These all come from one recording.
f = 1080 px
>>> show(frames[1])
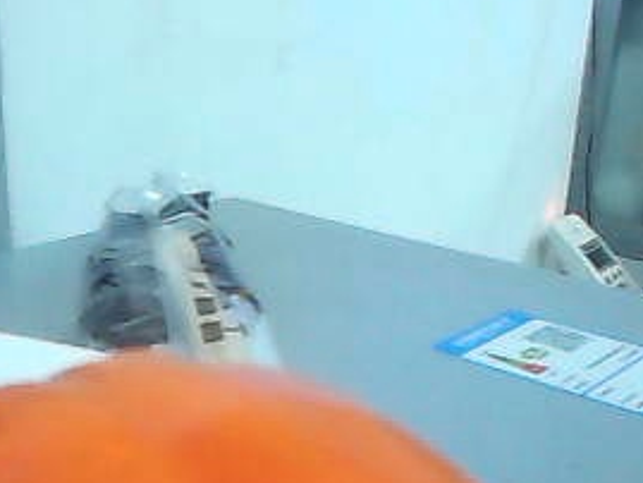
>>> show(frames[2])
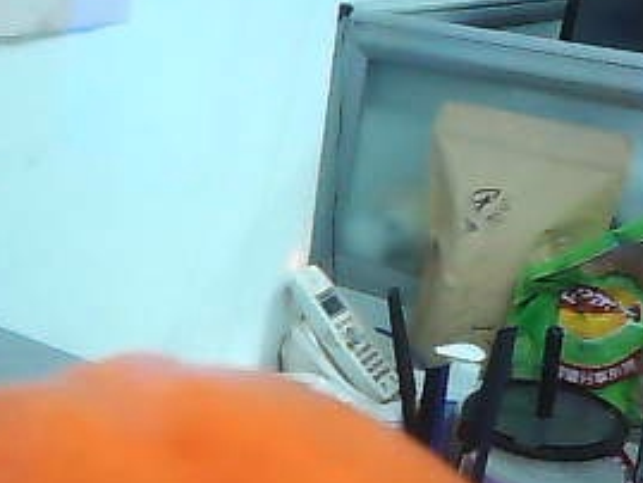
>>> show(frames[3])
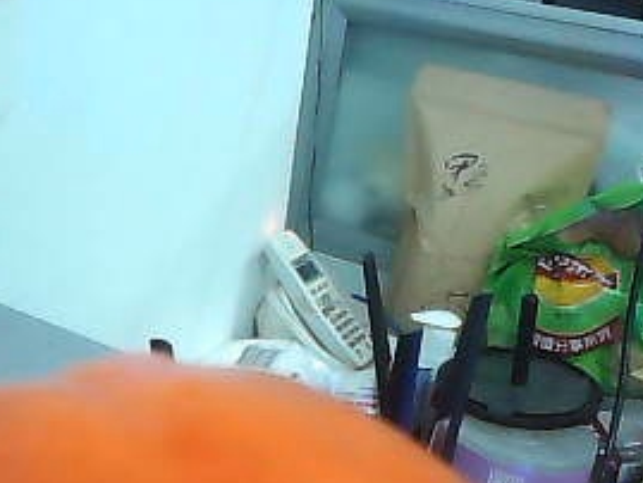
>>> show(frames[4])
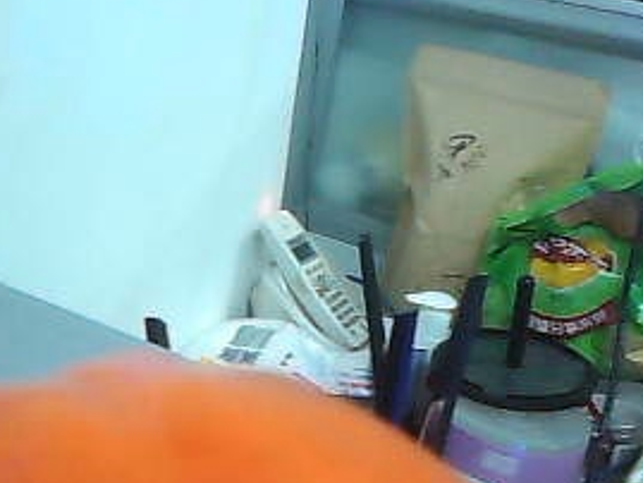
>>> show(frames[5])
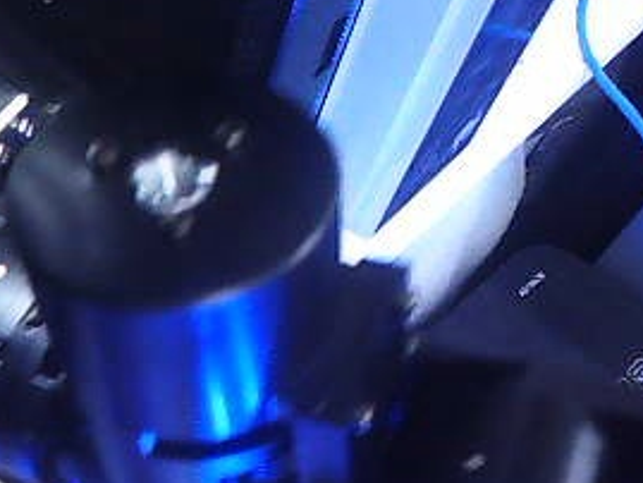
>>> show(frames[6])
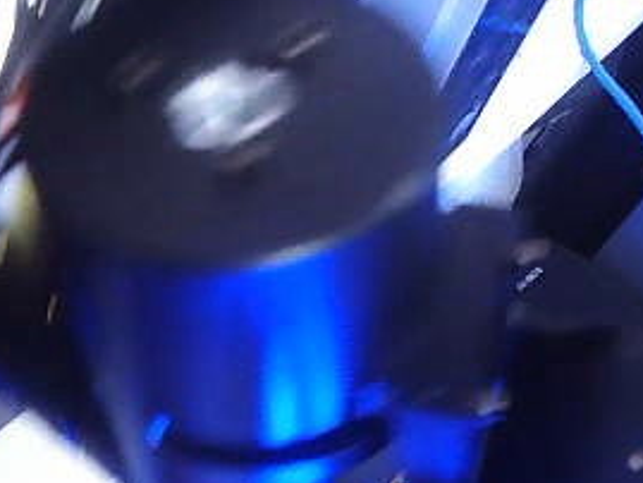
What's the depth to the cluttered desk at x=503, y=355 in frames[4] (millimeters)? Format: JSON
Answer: {"estimate_mm": 924}
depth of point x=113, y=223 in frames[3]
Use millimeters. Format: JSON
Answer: {"estimate_mm": 857}
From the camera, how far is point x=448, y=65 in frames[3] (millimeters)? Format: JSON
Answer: {"estimate_mm": 1158}
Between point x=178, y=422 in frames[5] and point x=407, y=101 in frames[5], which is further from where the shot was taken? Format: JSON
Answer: {"estimate": "point x=407, y=101 in frames[5]"}
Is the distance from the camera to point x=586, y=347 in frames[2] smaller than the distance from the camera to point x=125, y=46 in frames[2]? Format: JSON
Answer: {"estimate": false}
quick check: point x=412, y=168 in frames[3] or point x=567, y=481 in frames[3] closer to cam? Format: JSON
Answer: {"estimate": "point x=567, y=481 in frames[3]"}
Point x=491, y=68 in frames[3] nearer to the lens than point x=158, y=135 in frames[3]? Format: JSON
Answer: {"estimate": false}
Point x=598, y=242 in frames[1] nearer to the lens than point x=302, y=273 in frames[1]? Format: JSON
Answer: {"estimate": false}
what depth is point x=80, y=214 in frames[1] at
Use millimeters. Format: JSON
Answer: {"estimate_mm": 557}
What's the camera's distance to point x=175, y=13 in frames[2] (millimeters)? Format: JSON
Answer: {"estimate_mm": 830}
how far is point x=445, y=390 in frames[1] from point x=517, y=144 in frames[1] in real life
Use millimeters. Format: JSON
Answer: {"estimate_mm": 645}
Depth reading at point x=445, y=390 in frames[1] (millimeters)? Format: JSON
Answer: {"estimate_mm": 276}
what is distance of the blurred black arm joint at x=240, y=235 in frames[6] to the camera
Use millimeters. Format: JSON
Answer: {"estimate_mm": 140}
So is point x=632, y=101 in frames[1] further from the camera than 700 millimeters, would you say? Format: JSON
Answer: {"estimate": true}
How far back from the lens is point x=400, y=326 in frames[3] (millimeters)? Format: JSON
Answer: {"estimate_mm": 1023}
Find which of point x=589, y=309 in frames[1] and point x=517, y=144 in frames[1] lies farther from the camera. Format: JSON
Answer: {"estimate": "point x=517, y=144 in frames[1]"}
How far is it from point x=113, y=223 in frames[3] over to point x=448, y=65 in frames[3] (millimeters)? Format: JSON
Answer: {"estimate_mm": 455}
